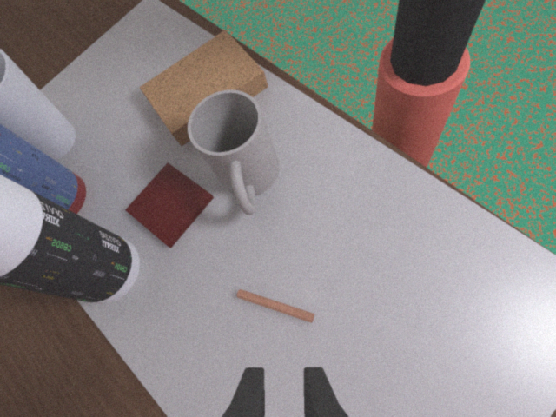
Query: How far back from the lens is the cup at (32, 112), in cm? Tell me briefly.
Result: The depth is 38.7 cm.
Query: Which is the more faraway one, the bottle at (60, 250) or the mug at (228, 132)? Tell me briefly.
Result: The mug is further.
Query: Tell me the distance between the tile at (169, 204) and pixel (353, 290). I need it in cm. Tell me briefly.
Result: Roughly 20.5 cm in a straight line.
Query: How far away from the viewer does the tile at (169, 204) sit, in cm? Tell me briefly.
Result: Maybe 39.3 cm.
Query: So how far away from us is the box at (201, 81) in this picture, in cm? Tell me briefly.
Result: The camera is 42.0 cm from the box at (201, 81).
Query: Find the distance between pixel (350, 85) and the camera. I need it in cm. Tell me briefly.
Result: Depth: 128.0 cm.
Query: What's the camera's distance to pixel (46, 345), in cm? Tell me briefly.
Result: About 37.1 cm.
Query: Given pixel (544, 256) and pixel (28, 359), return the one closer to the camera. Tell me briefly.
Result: Pixel (544, 256), by the look of it.
